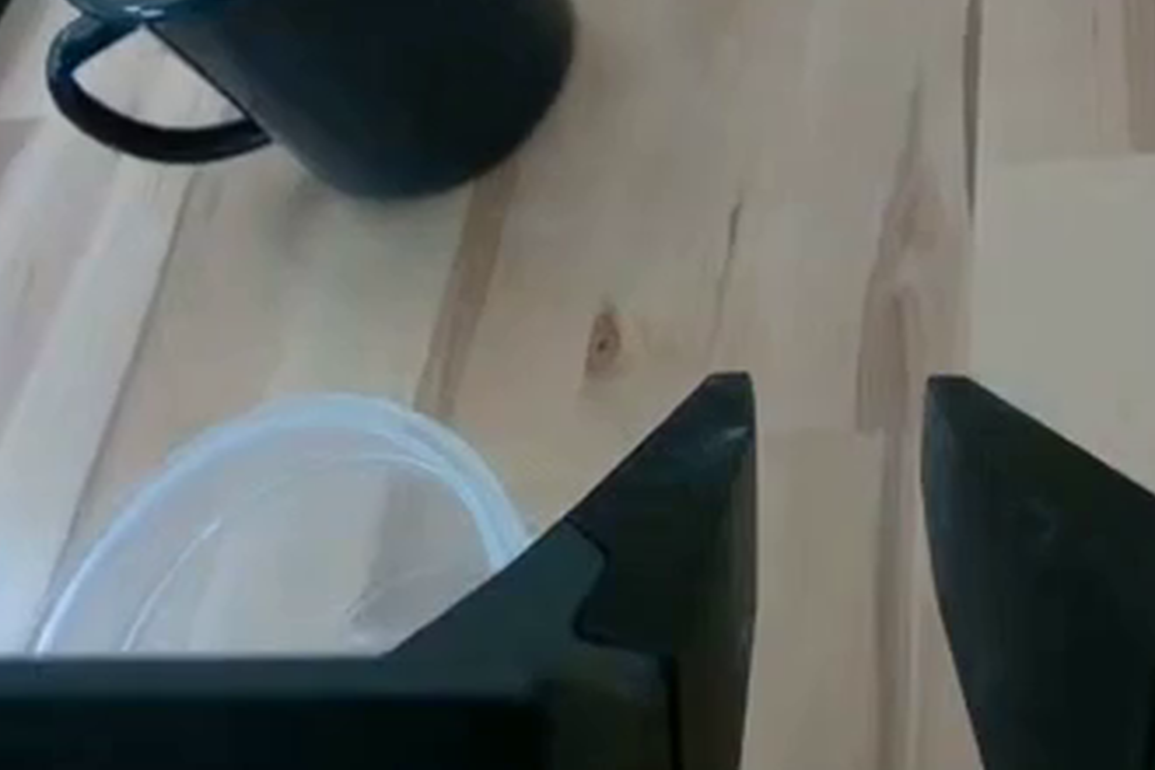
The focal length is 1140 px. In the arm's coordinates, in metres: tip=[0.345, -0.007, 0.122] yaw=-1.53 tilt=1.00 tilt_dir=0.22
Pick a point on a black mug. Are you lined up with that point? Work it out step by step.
Black mug: pixel (320, 8)
Spot straight below the gripper: (978, 707)
Gap right in the image: about -0.116 m
Gap up in the image: about 0.132 m
Image right, in the arm's axes = (cos(yaw), sin(yaw)) = (cos(-1.53), sin(-1.53)) = (0.041, -0.999)
Image up, in the arm's axes = (-sin(yaw), cos(yaw)) = (0.999, 0.041)
Move = gap right * image right + gap up * image up = -0.116 * (0.041, -0.999) + 0.132 * (0.999, 0.041) = (0.127, 0.121) m
New position = tip + move = (0.345, -0.007) + (0.127, 0.121) = (0.472, 0.114) m
Distance to move = sqrt(0.127^2 + 0.121^2) = 0.175 m
Lined up (within 0.02 m)? 0.175 >= 0.02, so no
